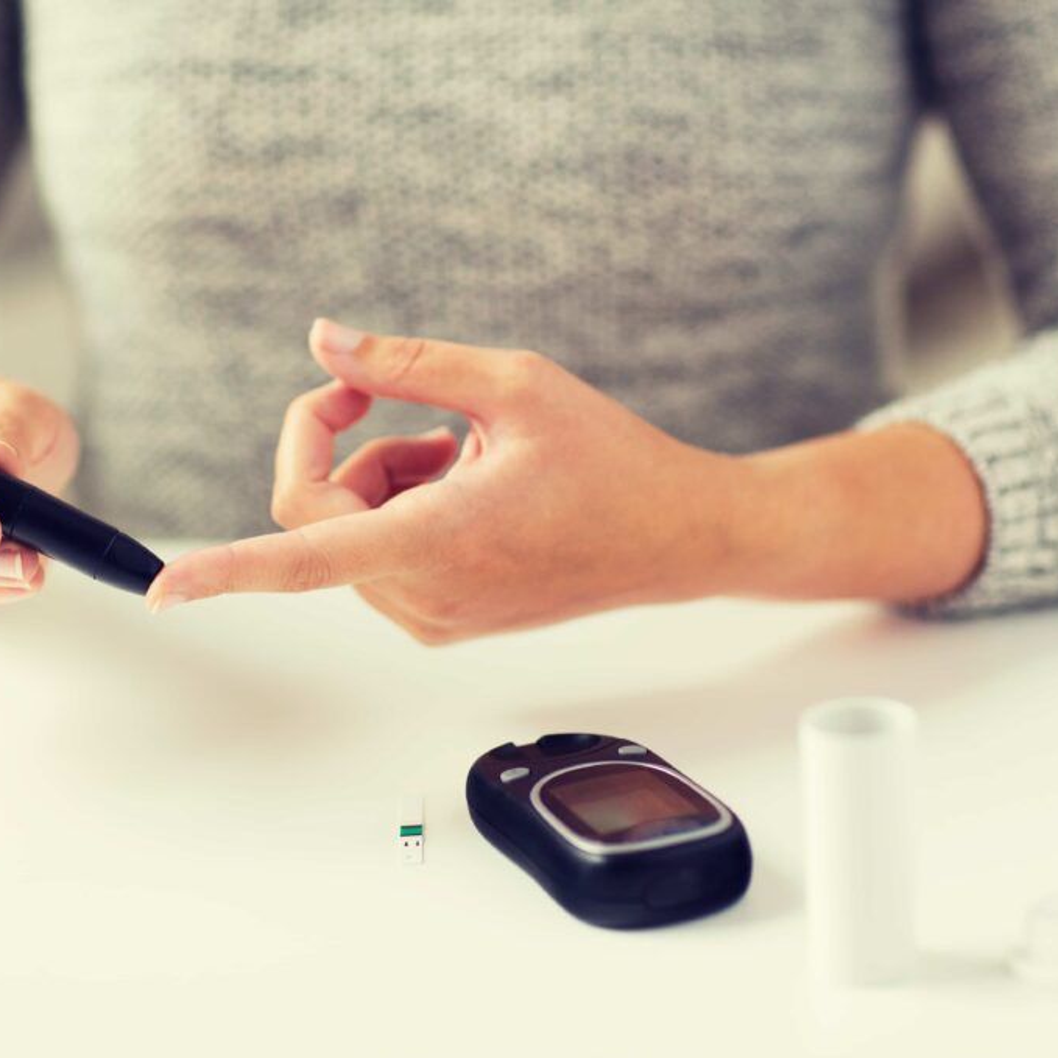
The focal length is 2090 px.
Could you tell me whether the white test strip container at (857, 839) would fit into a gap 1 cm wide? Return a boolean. false
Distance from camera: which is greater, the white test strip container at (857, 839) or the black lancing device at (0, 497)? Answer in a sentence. Of the white test strip container at (857, 839) and the black lancing device at (0, 497), the one sitting further away is the black lancing device.
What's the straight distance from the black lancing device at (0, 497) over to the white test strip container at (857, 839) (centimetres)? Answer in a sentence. The white test strip container at (857, 839) lies at a distance from the black lancing device at (0, 497) of about 25.7 cm.
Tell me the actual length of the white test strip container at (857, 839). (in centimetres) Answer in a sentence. The object referred to as the white test strip container at (857, 839) is roughly 6.3 cm long.
